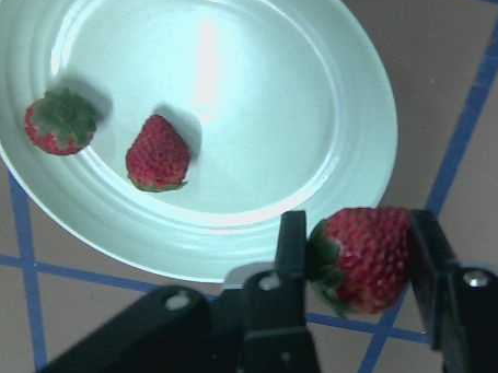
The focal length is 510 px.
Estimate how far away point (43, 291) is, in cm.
34.5
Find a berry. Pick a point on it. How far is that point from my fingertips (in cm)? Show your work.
Where the fingertips would meet: pixel (359, 238), depth ≈ 15.9 cm
Berry: pixel (157, 159), depth ≈ 24.9 cm
Forward = object depth - fingertip depth = 24.9 - 15.9 = 9.0 cm
Right of the fingertips ≈ -9.2 cm
Down from the fingertips ≈ -1.7 cm
Straight-line distance = sqrt(forward^2 + right^2 + down^2) = sqrt(9.0^2 + (-9.2)^2 + (-1.7)^2) = 13.0 cm
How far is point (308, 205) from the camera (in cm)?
27.9
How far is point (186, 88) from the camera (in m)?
0.256
